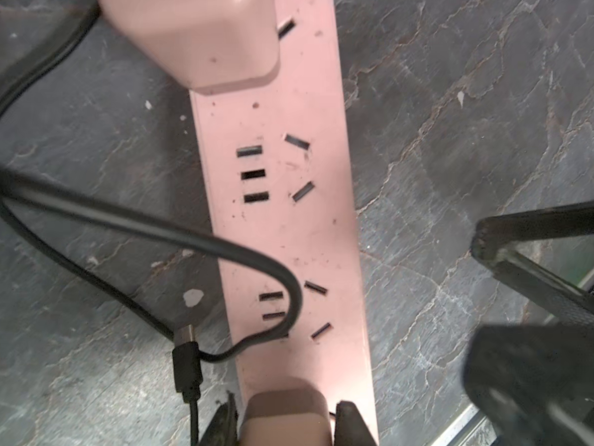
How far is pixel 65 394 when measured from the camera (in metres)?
0.11

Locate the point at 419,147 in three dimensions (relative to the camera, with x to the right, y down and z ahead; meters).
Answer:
(0.059, -0.034, 0.166)

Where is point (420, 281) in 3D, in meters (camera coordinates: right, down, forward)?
(0.064, 0.029, 0.177)

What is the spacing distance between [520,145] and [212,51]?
19.2 cm

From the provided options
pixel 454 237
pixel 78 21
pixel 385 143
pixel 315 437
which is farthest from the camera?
pixel 454 237

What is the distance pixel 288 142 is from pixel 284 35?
2.7 cm

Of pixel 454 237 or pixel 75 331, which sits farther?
pixel 454 237

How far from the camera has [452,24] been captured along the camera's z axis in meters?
0.17

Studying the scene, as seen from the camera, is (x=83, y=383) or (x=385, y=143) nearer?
(x=83, y=383)

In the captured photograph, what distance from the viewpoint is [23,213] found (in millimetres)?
104

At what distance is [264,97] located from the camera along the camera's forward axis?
0.09 meters

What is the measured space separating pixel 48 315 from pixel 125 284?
2.5cm

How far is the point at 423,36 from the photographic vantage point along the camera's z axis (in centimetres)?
16.0

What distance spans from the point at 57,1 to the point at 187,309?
0.10 metres

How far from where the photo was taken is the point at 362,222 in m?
0.16

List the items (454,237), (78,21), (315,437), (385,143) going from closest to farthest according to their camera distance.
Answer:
1. (315,437)
2. (78,21)
3. (385,143)
4. (454,237)

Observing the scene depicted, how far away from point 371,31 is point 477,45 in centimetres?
6.3

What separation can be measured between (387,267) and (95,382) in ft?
0.43

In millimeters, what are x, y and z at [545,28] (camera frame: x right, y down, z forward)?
(137, -100, 194)

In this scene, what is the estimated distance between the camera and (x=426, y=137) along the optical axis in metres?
0.17

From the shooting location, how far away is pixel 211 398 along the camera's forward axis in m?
0.14

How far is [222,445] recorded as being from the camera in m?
0.08

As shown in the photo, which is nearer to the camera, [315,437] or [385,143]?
[315,437]
